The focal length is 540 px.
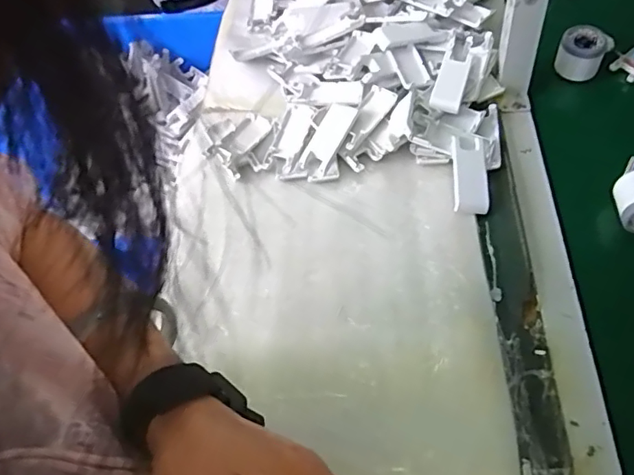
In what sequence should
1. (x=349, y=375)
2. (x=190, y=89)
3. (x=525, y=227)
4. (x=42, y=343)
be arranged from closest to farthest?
(x=42, y=343), (x=349, y=375), (x=525, y=227), (x=190, y=89)

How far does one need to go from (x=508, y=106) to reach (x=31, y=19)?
93.4cm

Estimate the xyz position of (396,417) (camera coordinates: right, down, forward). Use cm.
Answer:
(7.3, 16.6, 49.7)

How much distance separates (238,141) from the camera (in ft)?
2.308

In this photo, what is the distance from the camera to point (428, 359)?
0.523m

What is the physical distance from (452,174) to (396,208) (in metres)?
0.085

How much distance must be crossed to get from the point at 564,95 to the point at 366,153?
12.17 inches

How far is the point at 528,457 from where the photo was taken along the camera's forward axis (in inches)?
18.48

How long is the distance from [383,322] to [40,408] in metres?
0.355

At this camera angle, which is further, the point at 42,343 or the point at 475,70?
the point at 475,70

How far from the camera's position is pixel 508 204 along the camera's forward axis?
61.4 cm

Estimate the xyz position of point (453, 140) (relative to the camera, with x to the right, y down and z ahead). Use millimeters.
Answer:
(166, -119, 651)

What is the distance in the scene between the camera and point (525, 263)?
0.571 meters

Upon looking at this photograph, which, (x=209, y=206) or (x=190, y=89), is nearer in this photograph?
(x=209, y=206)

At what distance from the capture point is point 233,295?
60.9 centimetres

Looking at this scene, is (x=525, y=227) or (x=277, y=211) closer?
(x=525, y=227)

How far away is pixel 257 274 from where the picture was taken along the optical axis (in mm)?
618

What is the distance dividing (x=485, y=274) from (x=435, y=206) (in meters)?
0.103

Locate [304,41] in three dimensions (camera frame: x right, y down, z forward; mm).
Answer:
(-17, -280, 774)

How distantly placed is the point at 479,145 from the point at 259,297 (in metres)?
0.318

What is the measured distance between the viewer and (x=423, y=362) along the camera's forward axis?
522 millimetres

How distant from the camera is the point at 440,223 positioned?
61.5cm

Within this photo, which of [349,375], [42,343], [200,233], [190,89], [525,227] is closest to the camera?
[42,343]
